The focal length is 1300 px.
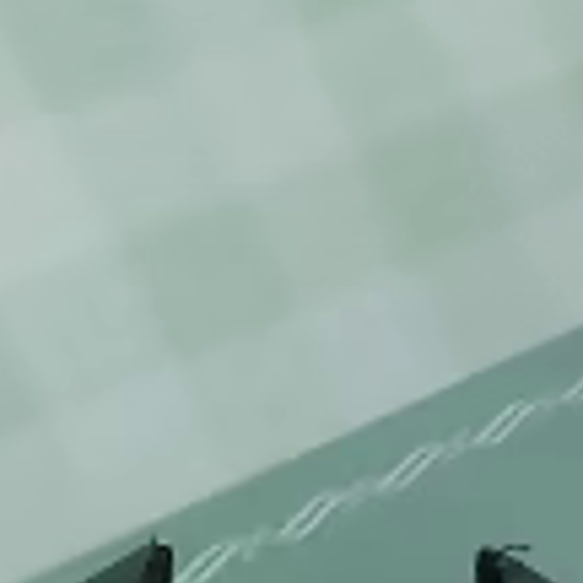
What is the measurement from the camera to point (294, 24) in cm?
38.1

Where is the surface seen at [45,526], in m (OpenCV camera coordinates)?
(-0.067, 0.064, 0.351)

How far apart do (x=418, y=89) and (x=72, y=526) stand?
0.164 m

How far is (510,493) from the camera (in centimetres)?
39.6

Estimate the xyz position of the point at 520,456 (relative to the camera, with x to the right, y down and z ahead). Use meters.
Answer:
(0.071, 0.051, 0.398)

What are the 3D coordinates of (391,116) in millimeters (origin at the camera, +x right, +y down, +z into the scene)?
(30, -52, 389)

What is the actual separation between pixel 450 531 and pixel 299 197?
0.111 meters

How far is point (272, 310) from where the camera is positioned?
373 mm

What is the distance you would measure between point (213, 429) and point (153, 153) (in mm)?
78

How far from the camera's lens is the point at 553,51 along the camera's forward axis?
16.21 inches

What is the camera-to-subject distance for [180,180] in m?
0.365

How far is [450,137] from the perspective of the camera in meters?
0.396

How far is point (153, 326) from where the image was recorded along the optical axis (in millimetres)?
361

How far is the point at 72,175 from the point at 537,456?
0.540 ft

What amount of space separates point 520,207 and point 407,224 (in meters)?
0.039

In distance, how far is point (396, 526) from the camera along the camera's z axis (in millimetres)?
384

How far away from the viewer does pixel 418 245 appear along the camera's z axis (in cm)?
39.0

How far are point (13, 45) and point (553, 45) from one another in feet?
0.549
